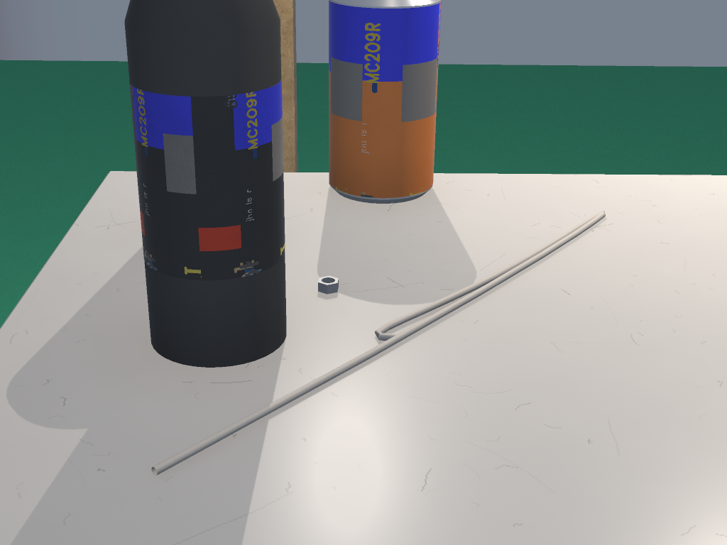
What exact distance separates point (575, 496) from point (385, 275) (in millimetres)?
193

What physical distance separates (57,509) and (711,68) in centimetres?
492.6

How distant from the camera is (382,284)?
49.1cm

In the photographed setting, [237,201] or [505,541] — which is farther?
[237,201]

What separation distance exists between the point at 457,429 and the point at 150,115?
0.167m

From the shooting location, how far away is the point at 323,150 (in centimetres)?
343.6

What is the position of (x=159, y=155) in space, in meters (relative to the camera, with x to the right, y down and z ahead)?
(-0.079, -0.045, 0.379)

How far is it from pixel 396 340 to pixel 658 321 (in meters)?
0.126

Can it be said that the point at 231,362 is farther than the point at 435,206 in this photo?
No

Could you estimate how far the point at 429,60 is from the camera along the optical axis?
574 millimetres

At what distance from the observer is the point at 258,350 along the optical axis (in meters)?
0.417

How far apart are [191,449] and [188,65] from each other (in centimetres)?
14.0

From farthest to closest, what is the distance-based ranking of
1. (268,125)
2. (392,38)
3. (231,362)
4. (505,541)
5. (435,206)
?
(435,206), (392,38), (231,362), (268,125), (505,541)

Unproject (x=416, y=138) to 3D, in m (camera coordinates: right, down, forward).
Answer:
(0.032, -0.080, 0.586)

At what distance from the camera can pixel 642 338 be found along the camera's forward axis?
0.442 meters

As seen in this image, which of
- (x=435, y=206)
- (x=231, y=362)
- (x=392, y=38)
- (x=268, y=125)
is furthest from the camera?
(x=435, y=206)

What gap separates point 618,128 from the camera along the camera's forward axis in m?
3.753

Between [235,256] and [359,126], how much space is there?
20.7 cm

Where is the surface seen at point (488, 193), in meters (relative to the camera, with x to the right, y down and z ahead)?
(0.079, -0.050, 0.620)

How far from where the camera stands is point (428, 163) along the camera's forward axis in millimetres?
602

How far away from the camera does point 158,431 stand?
367 mm

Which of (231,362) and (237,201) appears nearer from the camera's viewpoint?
(237,201)

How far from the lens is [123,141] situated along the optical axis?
138.07 inches
